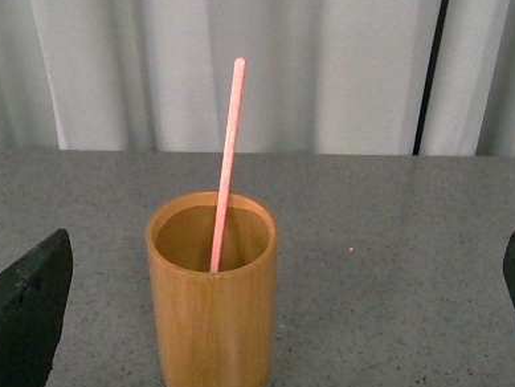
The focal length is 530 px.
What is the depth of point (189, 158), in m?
0.646
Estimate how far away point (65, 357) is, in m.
0.399
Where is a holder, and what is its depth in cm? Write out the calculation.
Pixel: (212, 334)
Endpoints: (154, 302), (274, 302)
Span in pixels = 274 - 154 = 120 px
Actual span ≈ 7.6 cm
Depth = focal length × actual span / span in pixels = 530 × 7.6 / 120 = 33.6 cm
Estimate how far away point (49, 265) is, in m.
0.089
